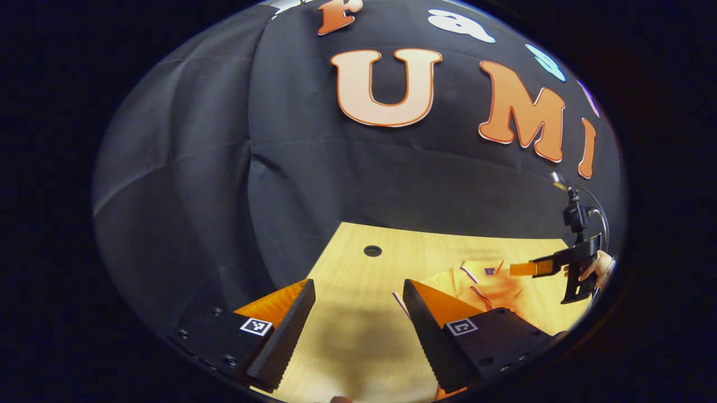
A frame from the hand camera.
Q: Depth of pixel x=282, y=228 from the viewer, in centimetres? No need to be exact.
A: ~63 centimetres
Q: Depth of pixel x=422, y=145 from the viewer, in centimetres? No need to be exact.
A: ~47 centimetres
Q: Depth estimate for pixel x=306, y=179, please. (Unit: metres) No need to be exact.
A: ~0.58 metres
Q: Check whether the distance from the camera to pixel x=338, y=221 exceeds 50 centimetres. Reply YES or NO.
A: YES
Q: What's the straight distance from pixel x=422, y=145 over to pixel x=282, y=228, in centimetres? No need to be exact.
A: ~58 centimetres
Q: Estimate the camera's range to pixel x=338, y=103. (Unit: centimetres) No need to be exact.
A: ~49 centimetres
